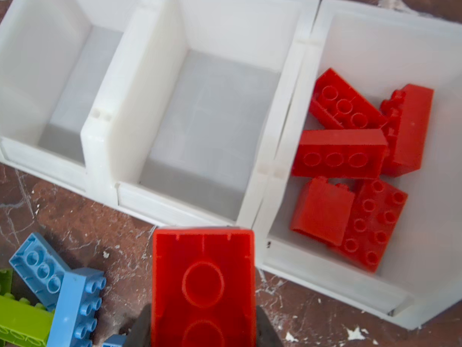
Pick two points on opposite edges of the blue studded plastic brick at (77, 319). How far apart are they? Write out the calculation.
True size ≈ 3.5 cm
Edge pixels: (54, 313), (96, 324)
Size in the image = √((96 - 54)² + (324 - 313)²) = 43 px
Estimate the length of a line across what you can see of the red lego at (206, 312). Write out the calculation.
True size ≈ 3.1 cm
Edge pixels: (152, 312), (255, 312)
Size in the image = 255 - 152 = 103 px
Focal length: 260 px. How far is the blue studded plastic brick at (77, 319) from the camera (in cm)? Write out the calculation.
Distance = focal length × true size / size in the image = 260 × 3.5 / 43 = 21.2 cm
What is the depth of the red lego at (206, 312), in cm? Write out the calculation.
Distance = focal length × true size / size in the image = 260 × 3.1 / 103 = 7.8 cm
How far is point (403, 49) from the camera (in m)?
0.180
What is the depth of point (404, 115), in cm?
19.8
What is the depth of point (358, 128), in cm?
21.1
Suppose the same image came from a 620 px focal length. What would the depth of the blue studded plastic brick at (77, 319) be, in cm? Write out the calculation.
Distance = focal length × true size / size in the image = 620 × 3.5 / 43 = 50.5 cm
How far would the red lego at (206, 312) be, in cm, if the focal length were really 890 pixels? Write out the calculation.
Distance = focal length × true size / size in the image = 890 × 3.1 / 103 = 26.8 cm
